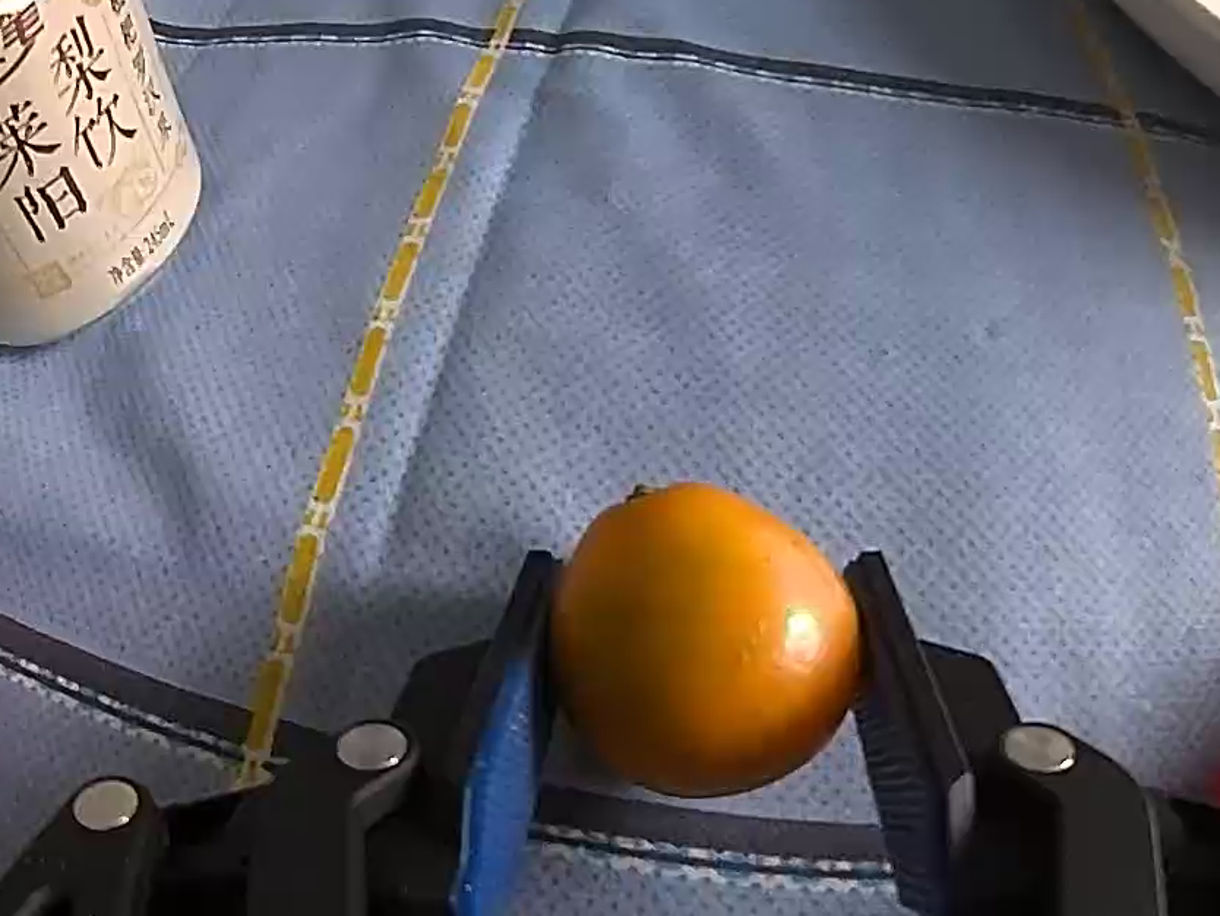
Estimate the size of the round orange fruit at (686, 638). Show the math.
Physical size ≈ 3.7 cm
Opposite edges: (565, 568), (836, 725)
Apparent size = √((836 - 565)² + (725 - 568)²) = 313 px
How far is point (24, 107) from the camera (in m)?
0.11
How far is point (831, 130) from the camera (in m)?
0.19
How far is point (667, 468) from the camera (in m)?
0.14
